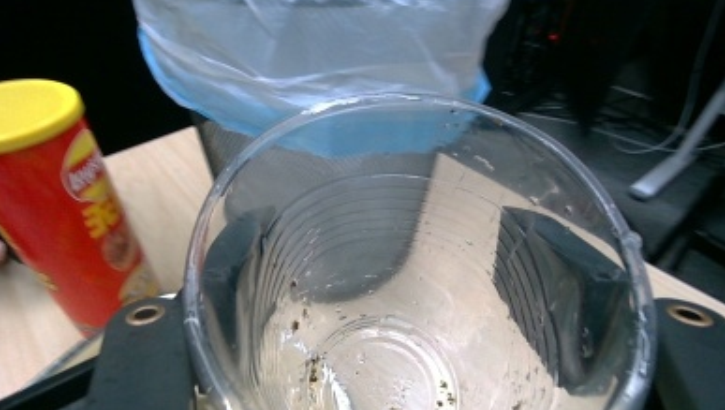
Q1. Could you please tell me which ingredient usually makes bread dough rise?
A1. Yeast

Q2. What distance separates the bin at (330, 47) from the chips can at (40, 188)?
A2. 17.2 centimeters

Q3. Can you tell how far the chips can at (40, 188) is from the camera?
A3. 21.2 centimeters

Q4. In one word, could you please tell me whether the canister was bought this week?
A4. Unknown

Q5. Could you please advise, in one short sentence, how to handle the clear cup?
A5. Grip it gently around the sides and keep it upright so the bits inside don't spill.

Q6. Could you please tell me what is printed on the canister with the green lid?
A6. The canister's lid is yellow, not green.

